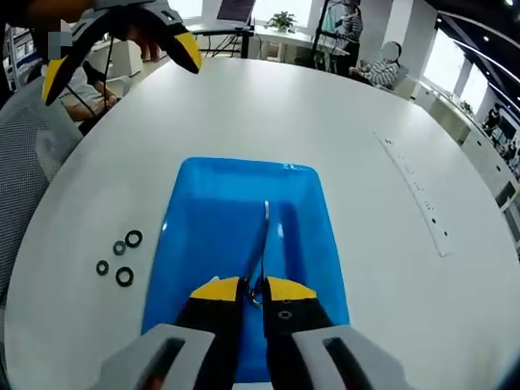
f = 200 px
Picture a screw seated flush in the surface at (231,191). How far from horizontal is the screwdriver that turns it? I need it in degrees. 8
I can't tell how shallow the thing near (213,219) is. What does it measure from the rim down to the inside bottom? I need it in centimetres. 4.9
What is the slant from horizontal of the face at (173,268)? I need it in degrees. 86
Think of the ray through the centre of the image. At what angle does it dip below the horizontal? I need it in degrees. 50
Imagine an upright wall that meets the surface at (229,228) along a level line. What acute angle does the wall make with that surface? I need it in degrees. 89
